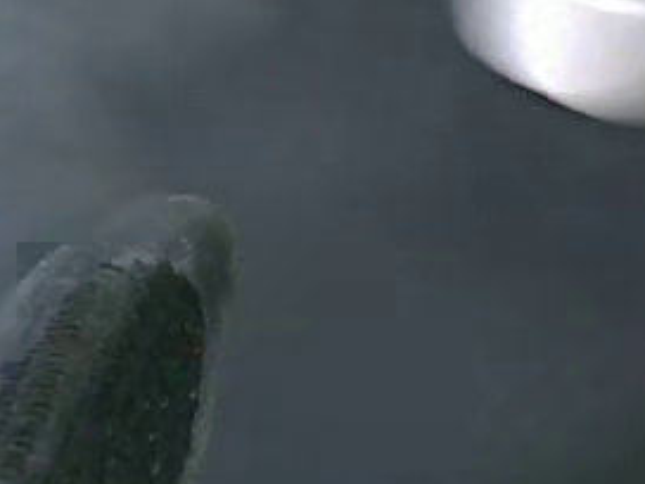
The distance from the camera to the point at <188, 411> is 0.09 meters.
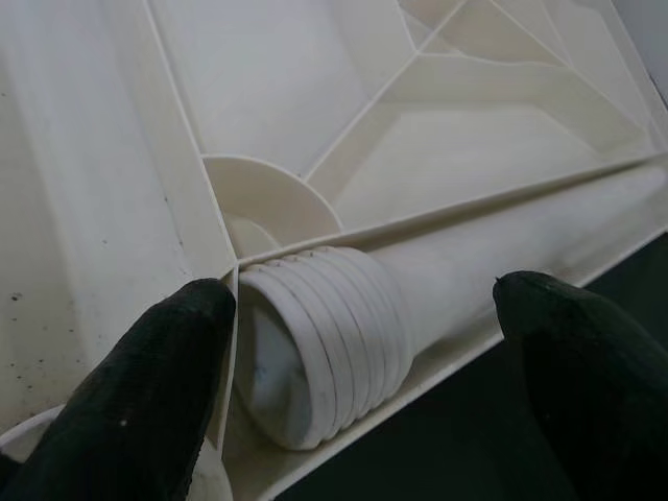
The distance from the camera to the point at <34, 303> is 0.11 meters.
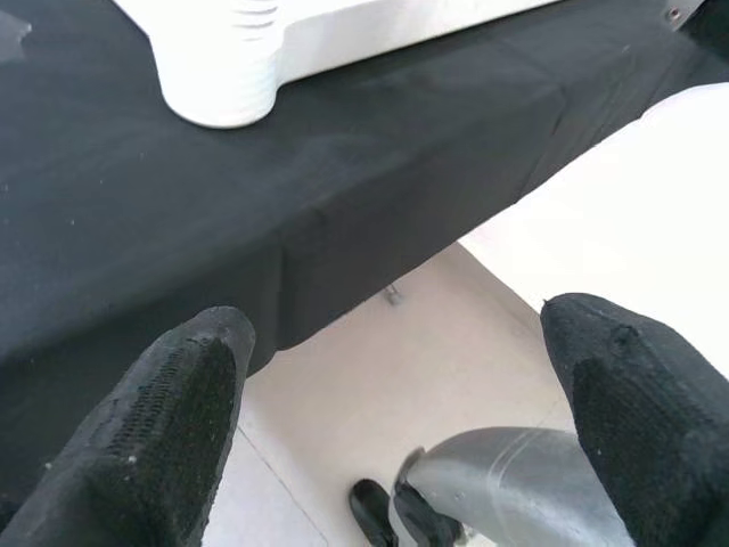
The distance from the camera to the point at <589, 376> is 0.08 meters.
